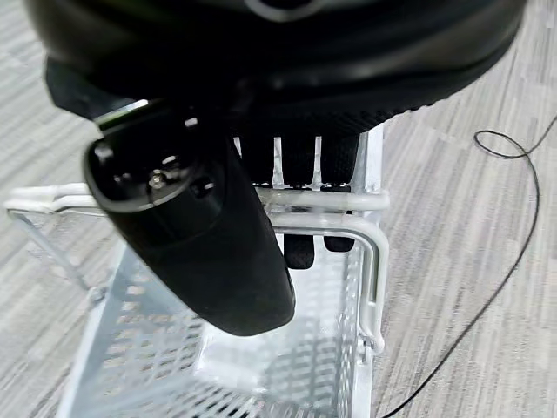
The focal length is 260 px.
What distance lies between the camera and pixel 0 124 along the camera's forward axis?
2.988ft

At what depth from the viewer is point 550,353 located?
0.556 m

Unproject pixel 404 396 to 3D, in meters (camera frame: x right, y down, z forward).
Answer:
(0.250, 0.355, 0.517)

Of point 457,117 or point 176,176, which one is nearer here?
point 176,176

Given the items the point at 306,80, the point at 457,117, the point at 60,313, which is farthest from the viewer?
the point at 457,117

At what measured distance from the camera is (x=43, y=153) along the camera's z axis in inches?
33.25

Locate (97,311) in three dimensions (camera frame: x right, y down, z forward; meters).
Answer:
(-0.159, 0.083, 0.231)

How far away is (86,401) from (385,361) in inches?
20.64

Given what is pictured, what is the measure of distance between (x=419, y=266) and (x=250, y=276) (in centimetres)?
69.0

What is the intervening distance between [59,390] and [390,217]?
847 millimetres

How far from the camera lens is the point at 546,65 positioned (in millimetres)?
1089

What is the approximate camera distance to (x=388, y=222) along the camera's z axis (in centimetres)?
70.9

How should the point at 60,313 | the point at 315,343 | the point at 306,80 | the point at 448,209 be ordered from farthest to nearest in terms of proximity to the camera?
the point at 448,209 → the point at 60,313 → the point at 315,343 → the point at 306,80

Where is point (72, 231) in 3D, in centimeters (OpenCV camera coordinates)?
(-54.6, 3.8, 70.0)

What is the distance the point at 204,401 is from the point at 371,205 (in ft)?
1.341

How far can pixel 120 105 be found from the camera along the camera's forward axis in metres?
0.054

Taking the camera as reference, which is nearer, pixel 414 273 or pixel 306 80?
pixel 306 80

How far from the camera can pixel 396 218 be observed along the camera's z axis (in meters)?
0.717

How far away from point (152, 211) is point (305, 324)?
1.596 ft

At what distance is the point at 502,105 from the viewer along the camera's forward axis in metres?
0.956

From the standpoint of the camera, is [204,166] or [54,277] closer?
[204,166]

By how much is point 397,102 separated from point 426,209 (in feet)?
2.556

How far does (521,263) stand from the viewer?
657 millimetres
